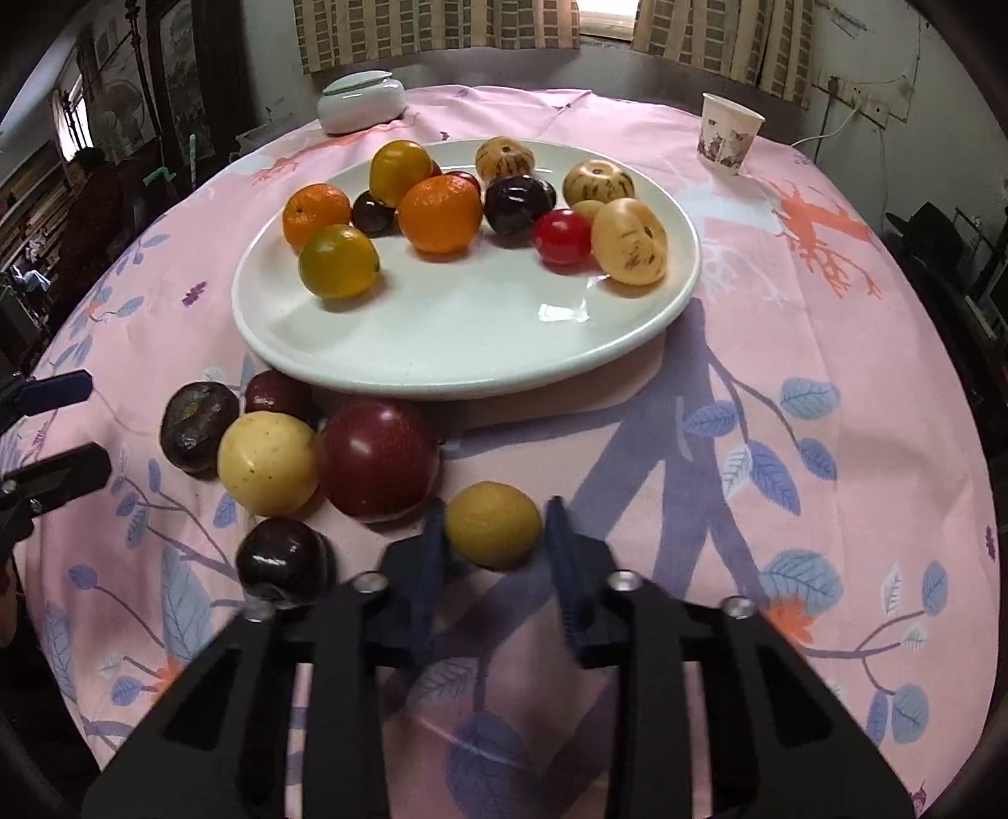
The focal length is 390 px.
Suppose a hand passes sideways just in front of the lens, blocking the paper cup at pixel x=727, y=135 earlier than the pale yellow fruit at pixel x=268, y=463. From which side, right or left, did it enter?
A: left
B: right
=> B
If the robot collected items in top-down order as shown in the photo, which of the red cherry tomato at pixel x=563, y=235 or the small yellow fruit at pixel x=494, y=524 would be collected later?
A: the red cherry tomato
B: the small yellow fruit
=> B
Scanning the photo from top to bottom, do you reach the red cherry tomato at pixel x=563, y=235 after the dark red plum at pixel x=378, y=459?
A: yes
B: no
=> B
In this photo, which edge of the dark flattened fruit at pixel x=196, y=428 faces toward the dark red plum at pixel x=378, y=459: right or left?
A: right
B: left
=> A
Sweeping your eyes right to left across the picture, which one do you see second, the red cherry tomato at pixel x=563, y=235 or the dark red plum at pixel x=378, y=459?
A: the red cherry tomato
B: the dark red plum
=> B
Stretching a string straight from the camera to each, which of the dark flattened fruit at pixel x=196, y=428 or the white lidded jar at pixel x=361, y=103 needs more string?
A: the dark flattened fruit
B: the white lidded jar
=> B
